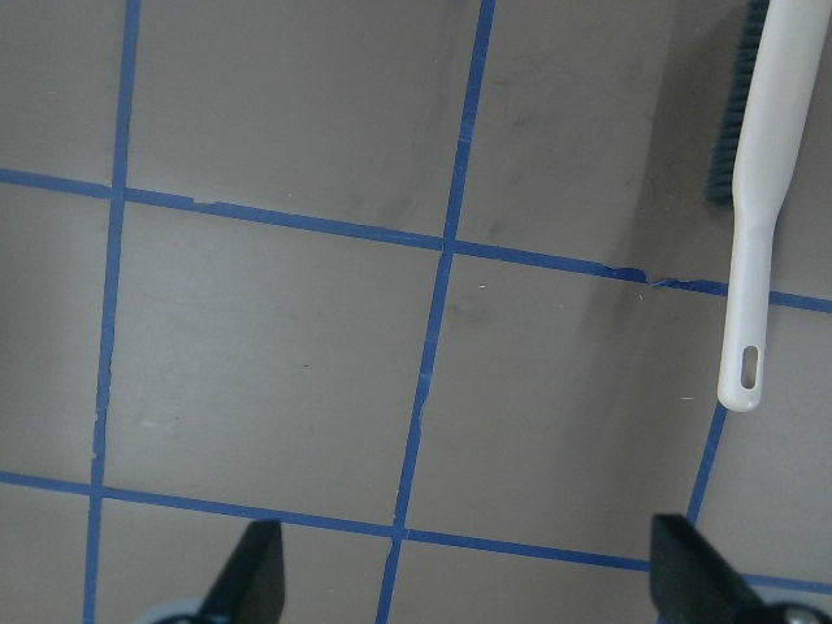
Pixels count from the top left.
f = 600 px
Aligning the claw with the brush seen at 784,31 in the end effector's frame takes 218 millimeters to the right and 215 millimeters up.
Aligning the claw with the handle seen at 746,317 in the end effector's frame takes 200 millimeters to the right and 33 millimeters up.
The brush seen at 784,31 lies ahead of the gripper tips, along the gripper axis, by 236 millimeters.
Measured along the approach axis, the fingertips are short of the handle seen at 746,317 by 232 millimeters.
